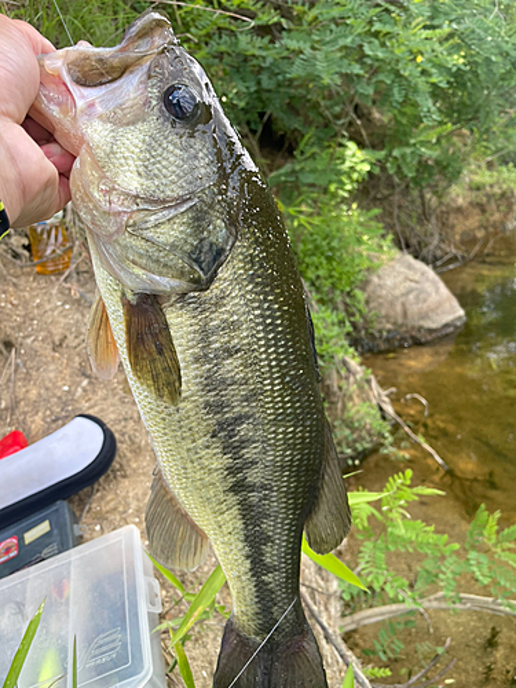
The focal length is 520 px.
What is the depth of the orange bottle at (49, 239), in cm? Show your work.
Edges: (43, 221), (57, 273)
True span ≈ 7.9 cm
Span in the image = sqrt((57 - 43)^2 + (273 - 221)^2) = 54 px
Depth = focal length * true span / span in the image = 520 * 7.9 / 54 = 76.1 cm
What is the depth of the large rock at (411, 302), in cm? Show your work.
Edges: (364, 314), (465, 315)
True span ≈ 26.8 cm
Span in the image = sqrt((465 - 364)^2 + (315 - 314)^2) = 101 px
Depth = focal length * true span / span in the image = 520 * 26.8 / 101 = 138.0 cm
